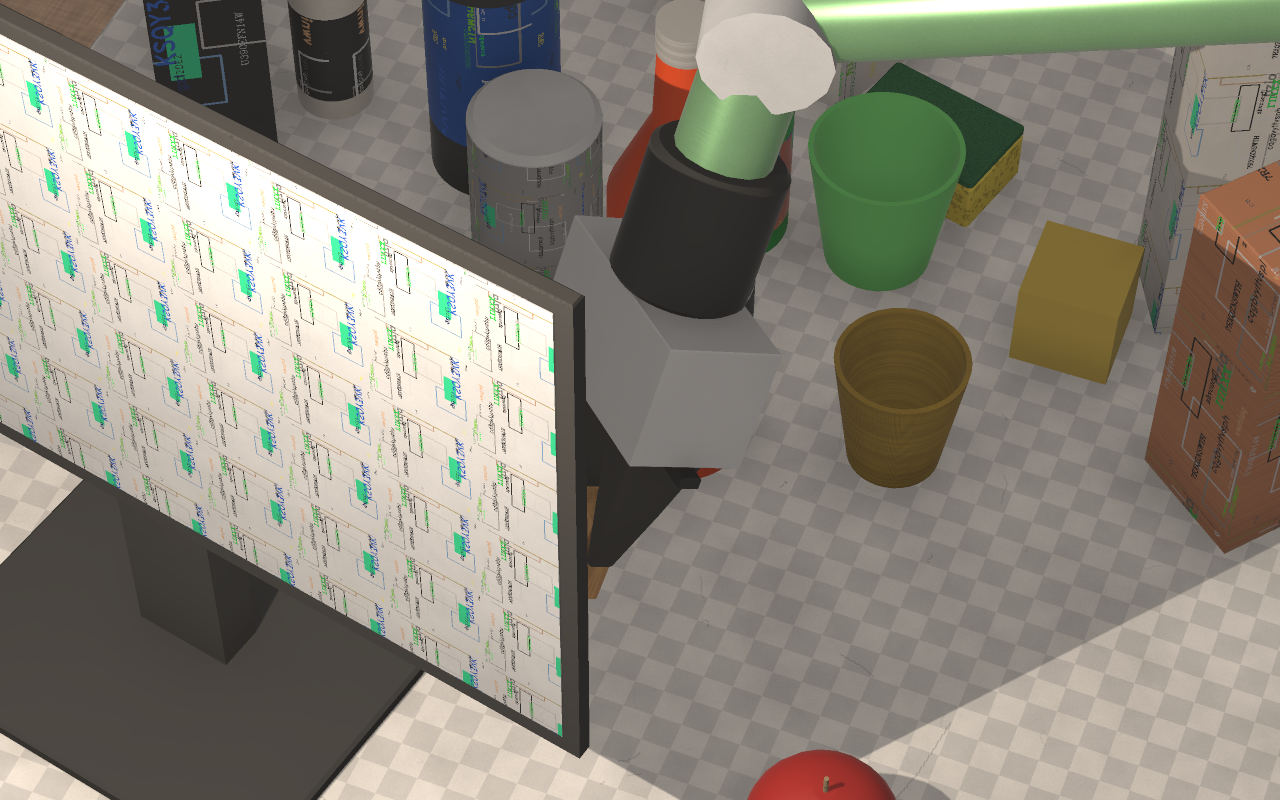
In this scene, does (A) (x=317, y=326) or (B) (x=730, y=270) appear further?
(B) (x=730, y=270)

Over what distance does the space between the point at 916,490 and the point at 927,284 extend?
147mm

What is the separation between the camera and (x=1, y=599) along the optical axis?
1605 millimetres

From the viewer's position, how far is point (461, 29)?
1698 mm

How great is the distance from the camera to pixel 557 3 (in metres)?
1.720

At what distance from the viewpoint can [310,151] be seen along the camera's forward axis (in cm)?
182.1

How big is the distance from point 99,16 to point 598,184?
160.3cm

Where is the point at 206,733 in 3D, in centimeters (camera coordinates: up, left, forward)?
(-16.6, 21.5, 155.4)

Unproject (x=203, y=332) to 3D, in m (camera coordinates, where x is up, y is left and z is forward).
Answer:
(0.029, 0.187, 1.342)

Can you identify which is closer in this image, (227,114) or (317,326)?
(317,326)

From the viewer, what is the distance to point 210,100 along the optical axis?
173.8cm

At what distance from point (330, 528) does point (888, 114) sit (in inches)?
19.44

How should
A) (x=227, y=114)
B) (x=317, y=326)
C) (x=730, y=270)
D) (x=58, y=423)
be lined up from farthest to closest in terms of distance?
(x=227, y=114) → (x=58, y=423) → (x=730, y=270) → (x=317, y=326)

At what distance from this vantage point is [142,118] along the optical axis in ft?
4.111

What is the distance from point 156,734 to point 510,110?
15.32 inches

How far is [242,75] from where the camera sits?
1728mm

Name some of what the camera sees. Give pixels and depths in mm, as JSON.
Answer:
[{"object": "can", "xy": [533, 164], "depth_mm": 1669}, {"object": "cube", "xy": [1076, 302], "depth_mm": 1678}]

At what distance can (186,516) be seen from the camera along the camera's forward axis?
1469mm
